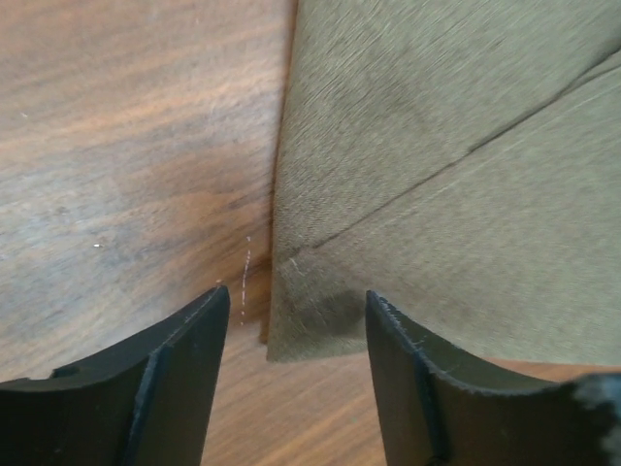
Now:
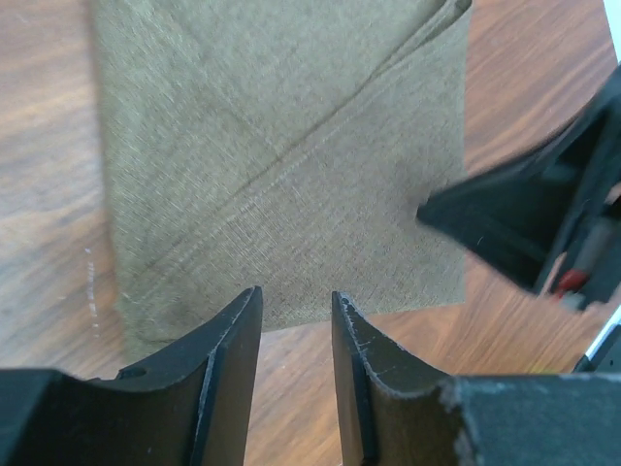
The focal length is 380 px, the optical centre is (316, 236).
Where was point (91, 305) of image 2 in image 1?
[243, 292]
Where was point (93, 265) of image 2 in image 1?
[250, 254]
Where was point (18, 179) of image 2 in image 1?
[201, 158]
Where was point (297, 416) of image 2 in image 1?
hidden
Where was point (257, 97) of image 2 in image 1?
[444, 95]
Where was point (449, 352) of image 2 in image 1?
hidden
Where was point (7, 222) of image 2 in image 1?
[185, 200]
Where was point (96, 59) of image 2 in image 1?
[291, 40]
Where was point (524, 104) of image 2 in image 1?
out of view
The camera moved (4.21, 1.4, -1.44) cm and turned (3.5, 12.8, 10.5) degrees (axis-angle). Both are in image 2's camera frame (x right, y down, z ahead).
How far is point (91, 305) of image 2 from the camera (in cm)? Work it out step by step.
Same point in image 1: (243, 292)
Lens distortion: small
Corrected for the turn = (243, 292) rotated by (-3.5, -12.8, -10.5) degrees = (163, 342)
Parallax in x = 163 - 91 = 72 px
Pixels from centre = 163 - 316 = -153 px
Depth = (focal length · move right - pixels from centre · move ahead) / parallax = (380 · 4.21 - (-153) · (-1.44)) / 72 = (1599.8 - 220.32) / 72 = 1379.48 / 72 = 19.2 cm
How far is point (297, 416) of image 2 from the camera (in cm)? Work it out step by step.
Same point in image 1: hidden, so can't triangulate
Depth ≈ 24.2 cm
